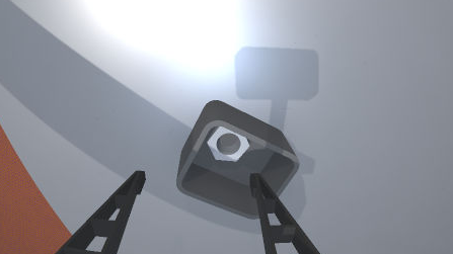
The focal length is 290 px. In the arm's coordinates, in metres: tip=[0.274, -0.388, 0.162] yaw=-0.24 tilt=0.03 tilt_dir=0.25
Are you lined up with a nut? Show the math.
Nut: pixel (223, 150)
Going straight down, the gripper lands at: (200, 107)
Error right in the image ≈ 0.025 m
Error up in the image ≈ -0.042 m
Image right, in the arm's axes = (cos(yaw), sin(yaw)) = (cos(-0.24), sin(-0.24)) = (0.971, -0.238)
Image up, in the arm's axes = (-sin(yaw), cos(yaw)) = (0.238, 0.971)
Move = error right × image right + error up × image up = 0.025 × (0.971, -0.238) + (-0.042) × (0.238, 0.971) = (0.014, -0.047) m
Target = tip + move = (0.274, -0.388) + (0.014, -0.047) = (0.288, -0.435) m
Length of the move = √(0.014² + (-0.047)²) = 0.049 m
Lined up (within 0.02 m)? 0.049 ≥ 0.02, so no
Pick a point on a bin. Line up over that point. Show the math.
Bin: pixel (234, 175)
Going straight down, the gripper lands at: (200, 107)
Error right in the image ≈ 0.039 m
Error up in the image ≈ -0.081 m
Image right, in the arm's axes = (cos(yaw), sin(yaw)) = (cos(-0.24), sin(-0.24)) = (0.971, -0.238)
Image up, in the arm's axes = (-sin(yaw), cos(yaw)) = (0.238, 0.971)
Move = error right × image right + error up × image up = 0.039 × (0.971, -0.238) + (-0.081) × (0.238, 0.971) = (0.019, -0.088) m
Target = tip + move = (0.274, -0.388) + (0.019, -0.088) = (0.293, -0.476) m
Length of the move = √(0.019² + (-0.088)²) = 0.090 m
Lined up already (within 0.02 m)? 0.090 ≥ 0.02, so no
